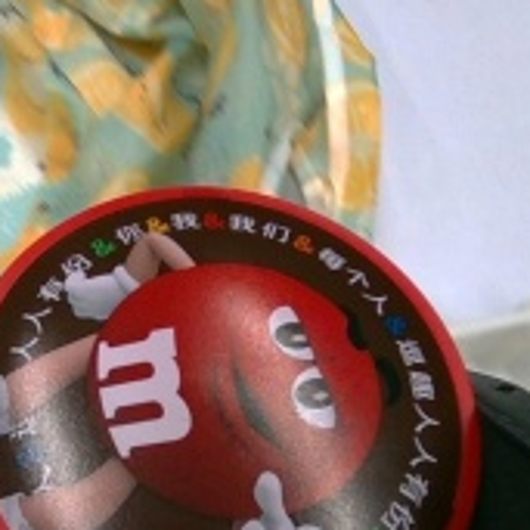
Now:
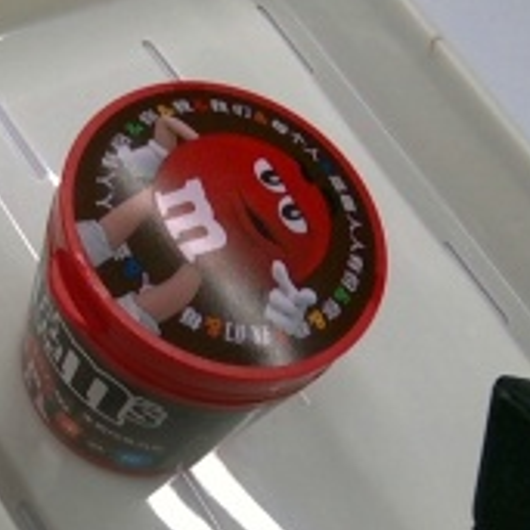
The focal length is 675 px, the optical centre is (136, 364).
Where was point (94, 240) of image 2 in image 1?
moved
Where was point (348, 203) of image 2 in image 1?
moved
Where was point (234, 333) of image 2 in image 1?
moved
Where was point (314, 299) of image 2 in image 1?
moved
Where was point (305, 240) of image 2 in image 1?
moved
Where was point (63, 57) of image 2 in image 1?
hidden
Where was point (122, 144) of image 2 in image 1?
moved
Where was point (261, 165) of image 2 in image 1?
moved
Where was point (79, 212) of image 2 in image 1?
moved
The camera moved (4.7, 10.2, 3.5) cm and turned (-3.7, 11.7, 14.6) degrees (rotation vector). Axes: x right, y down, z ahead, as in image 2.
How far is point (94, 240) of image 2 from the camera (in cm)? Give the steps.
In image 1: it moved, so can't triangulate
Estimated depth ~ 11.5 cm
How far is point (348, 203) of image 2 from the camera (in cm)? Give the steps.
In image 1: it moved, so can't triangulate
Estimated depth ~ 13.3 cm
